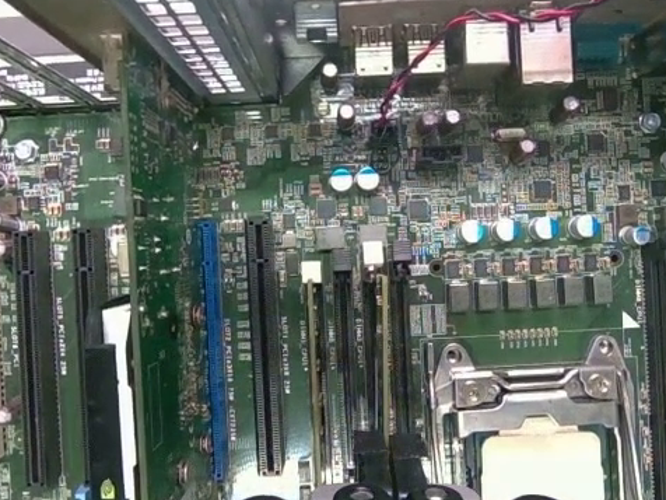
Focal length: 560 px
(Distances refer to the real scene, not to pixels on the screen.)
Question: Between the point at x=440, y=175 and the point at x=407, y=94, how far is it? Use a full sentence.
Answer: From the point at x=407, y=94 to the point at x=440, y=175 it is 32mm.

Question: Kindly provide the distance between the point at x=295, y=63 and the point at x=319, y=299. Use a full sentence.
Answer: Measured point to point, the point at x=295, y=63 and the point at x=319, y=299 are 85mm apart.

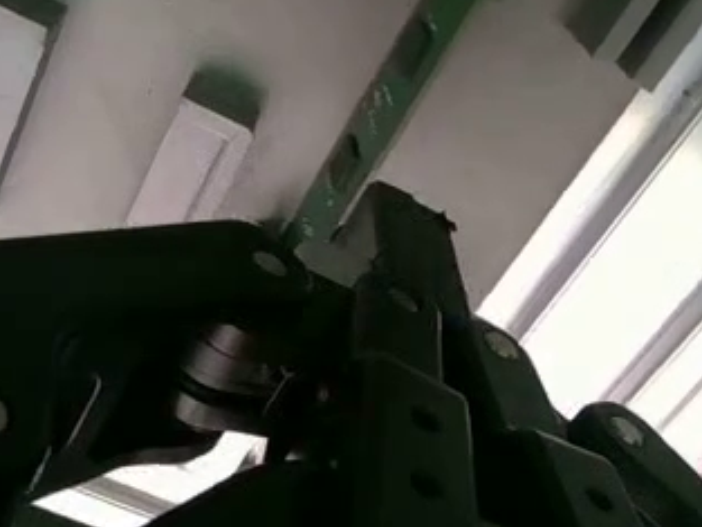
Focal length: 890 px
Question: Between the point at x=200, y=111 and the point at x=149, y=21, how far is it? Use a full sentence.
Answer: From the point at x=149, y=21 to the point at x=200, y=111 it is 23mm.

Question: Kindly provide the distance between the point at x=10, y=164 and the point at x=155, y=445. Use a full sentence.
Answer: Measured point to point, the point at x=10, y=164 and the point at x=155, y=445 are 124mm apart.

